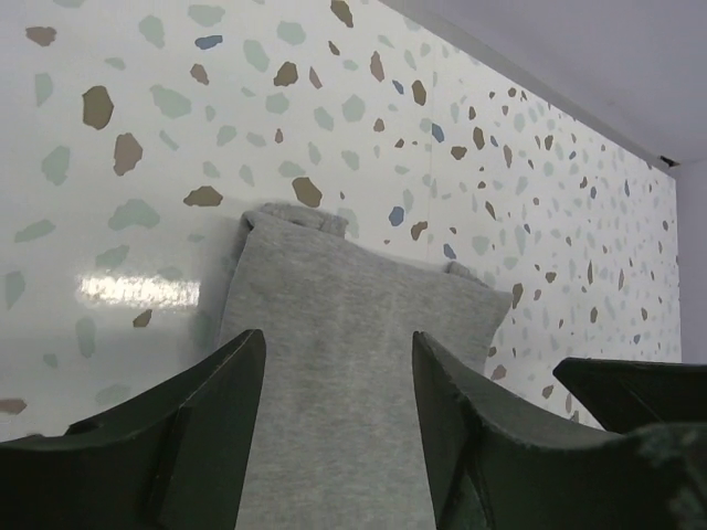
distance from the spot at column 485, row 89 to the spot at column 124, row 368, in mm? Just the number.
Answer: 341
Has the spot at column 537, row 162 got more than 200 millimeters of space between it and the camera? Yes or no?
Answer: yes
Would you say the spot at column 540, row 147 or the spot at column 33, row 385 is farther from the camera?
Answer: spot at column 540, row 147
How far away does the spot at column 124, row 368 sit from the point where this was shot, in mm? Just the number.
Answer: 195
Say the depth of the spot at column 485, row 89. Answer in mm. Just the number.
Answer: 369
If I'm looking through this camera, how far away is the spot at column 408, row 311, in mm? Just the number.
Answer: 278
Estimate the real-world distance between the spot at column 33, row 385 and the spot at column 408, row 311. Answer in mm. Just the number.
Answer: 196
